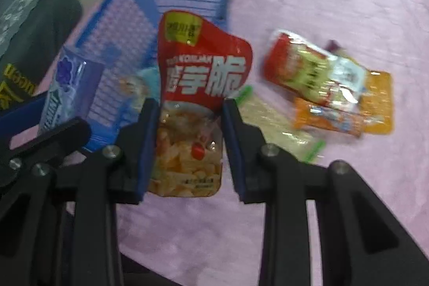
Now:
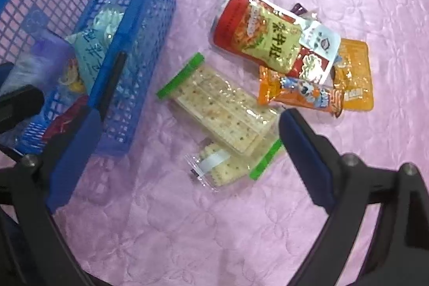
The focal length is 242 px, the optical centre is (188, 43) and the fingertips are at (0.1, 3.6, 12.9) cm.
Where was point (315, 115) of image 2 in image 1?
[341, 137]
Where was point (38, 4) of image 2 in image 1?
[112, 40]
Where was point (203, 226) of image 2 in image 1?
[243, 224]
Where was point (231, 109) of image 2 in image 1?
[273, 131]
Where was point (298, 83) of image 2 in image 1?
[326, 111]
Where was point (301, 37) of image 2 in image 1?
[331, 72]
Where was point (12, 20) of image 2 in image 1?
[90, 54]
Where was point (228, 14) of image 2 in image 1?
[273, 53]
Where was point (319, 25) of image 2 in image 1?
[347, 61]
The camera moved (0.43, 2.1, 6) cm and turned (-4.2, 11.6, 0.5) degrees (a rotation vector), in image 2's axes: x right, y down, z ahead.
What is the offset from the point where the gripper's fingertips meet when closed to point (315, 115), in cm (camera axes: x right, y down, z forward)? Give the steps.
In image 1: (341, 137)
Lens distortion: too large to triangulate
Depth by eye ≈ 22.1 cm
Right of the camera ≈ 13.3 cm
Down from the camera ≈ 7.6 cm
Offset = (right, down, depth) - fingertips = (13.3, 7.6, 22.1) - (0.1, 3.6, 12.9) = (13.2, 4.0, 9.2) cm
Would the fingertips close on that exact spot? no
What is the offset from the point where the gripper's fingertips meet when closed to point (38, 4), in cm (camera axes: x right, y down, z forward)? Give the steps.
In image 1: (112, 40)
Lens distortion: too large to triangulate
Depth by eye ≈ 24.7 cm
Right of the camera ≈ -18.1 cm
Down from the camera ≈ -4.6 cm
Offset = (right, down, depth) - fingertips = (-18.1, -4.6, 24.7) - (0.1, 3.6, 12.9) = (-18.2, -8.2, 11.8) cm
Would the fingertips close on that exact spot? no
